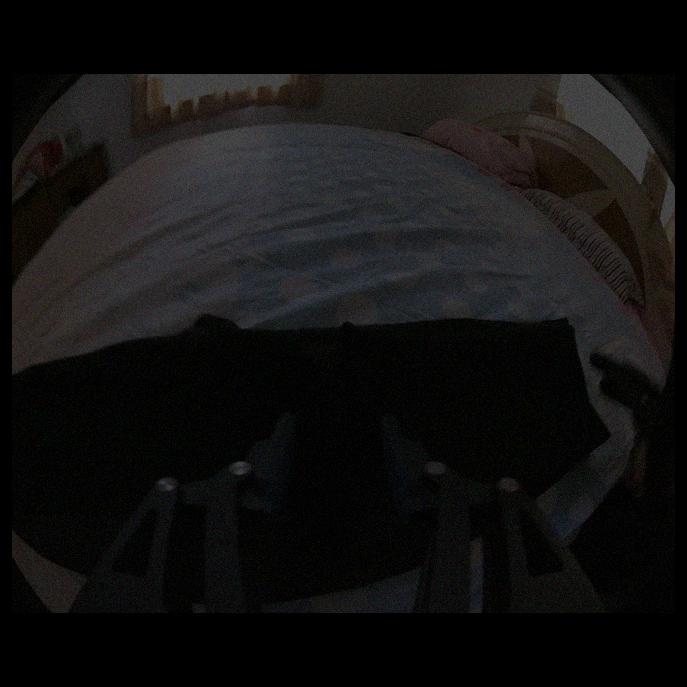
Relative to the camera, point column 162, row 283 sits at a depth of 17.4 cm.
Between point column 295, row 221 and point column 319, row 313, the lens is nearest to point column 319, row 313.
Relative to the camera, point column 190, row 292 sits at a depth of 17.5 cm.
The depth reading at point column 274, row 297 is 18.3 cm.
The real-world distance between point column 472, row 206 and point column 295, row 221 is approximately 35.4 cm.
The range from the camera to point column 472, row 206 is 37.1 cm.
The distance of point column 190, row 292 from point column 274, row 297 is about 7.1 cm.
